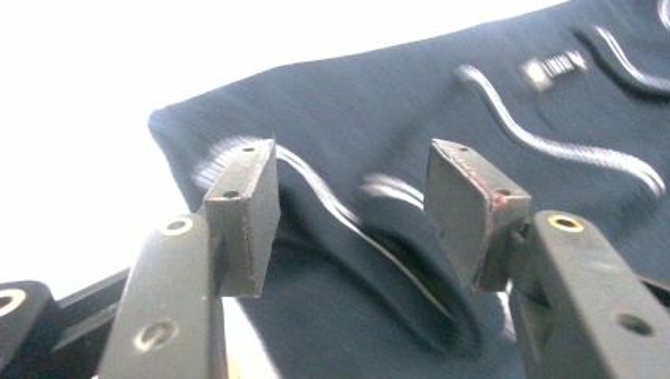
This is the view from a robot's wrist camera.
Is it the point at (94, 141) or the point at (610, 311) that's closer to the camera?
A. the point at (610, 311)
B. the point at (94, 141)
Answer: A.
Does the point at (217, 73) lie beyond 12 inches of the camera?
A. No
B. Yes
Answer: A.
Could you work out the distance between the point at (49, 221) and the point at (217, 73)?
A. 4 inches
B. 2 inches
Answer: A.
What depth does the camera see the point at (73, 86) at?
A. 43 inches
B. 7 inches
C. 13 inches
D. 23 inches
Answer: B.
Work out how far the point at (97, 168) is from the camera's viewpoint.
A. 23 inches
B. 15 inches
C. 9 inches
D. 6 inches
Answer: D.
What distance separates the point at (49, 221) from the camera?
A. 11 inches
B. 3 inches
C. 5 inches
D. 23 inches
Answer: C.
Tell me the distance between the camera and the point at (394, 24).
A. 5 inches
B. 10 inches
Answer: B.
